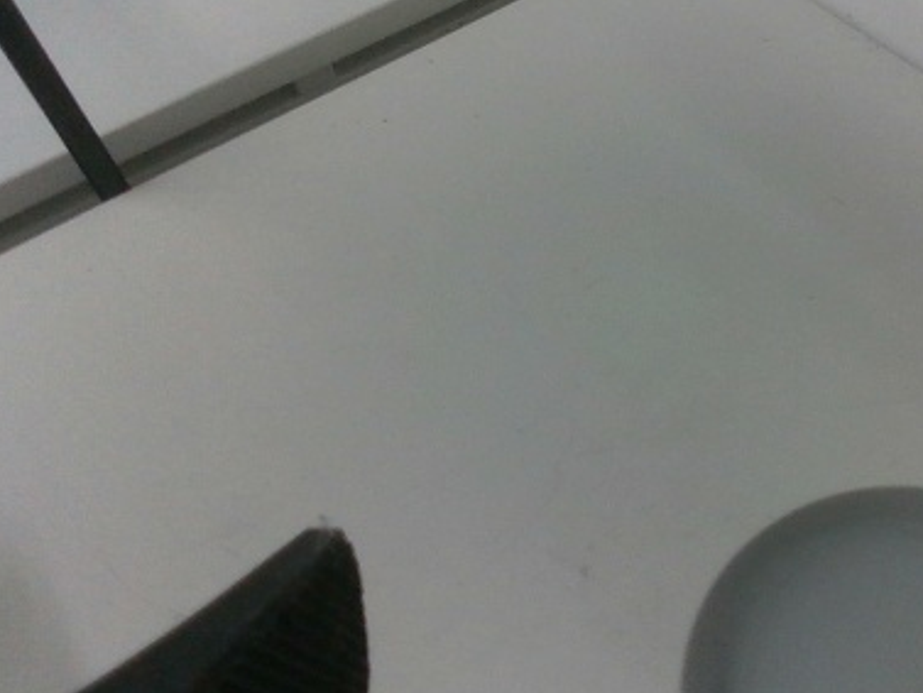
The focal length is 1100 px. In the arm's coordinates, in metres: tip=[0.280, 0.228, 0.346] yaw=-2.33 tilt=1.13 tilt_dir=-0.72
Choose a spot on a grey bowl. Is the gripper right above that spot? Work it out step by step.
Grey bowl: pixel (887, 628)
Where the gripper would land: below the picture
Error right in the picture ≈ 0.075 m
Error up in the picture ≈ 0.176 m
Picture right, in the arm's axes = (cos(yaw), sin(yaw)) = (cos(-2.33), sin(-2.33)) = (-0.688, -0.725)
Picture up, in the arm's axes = (-sin(yaw), cos(yaw)) = (0.725, -0.688)
Move = error right * picture right + error up * picture up = 0.075 * (-0.688, -0.725) + 0.176 * (0.725, -0.688) = (0.076, -0.175) m
Target = tip + move = (0.280, 0.228) + (0.076, -0.175) = (0.356, 0.053) m
Length of the move = sqrt(0.076^2 + (-0.175)^2) = 0.191 m
Lined up (within 0.02 m)? 0.191 >= 0.02, so no
